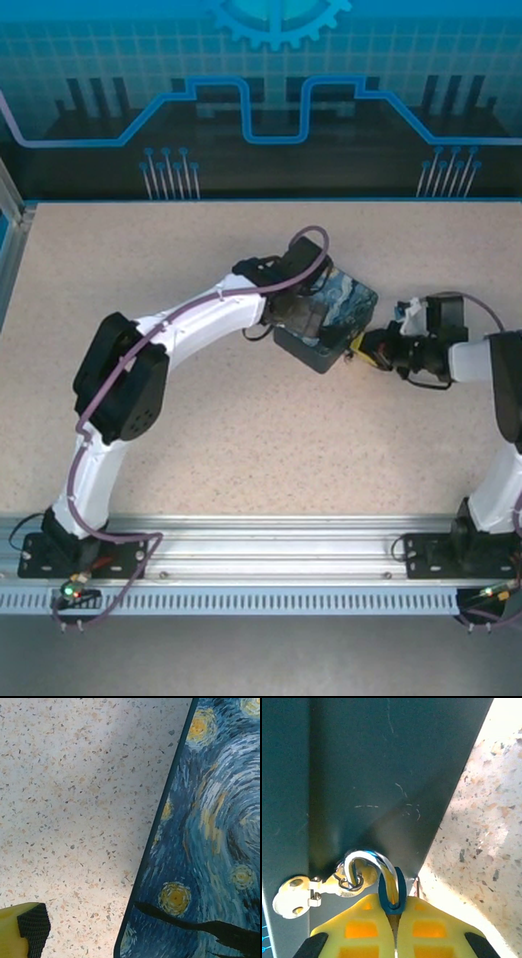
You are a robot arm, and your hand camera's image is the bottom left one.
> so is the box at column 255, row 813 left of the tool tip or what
no
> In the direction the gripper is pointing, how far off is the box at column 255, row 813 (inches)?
0.8 inches
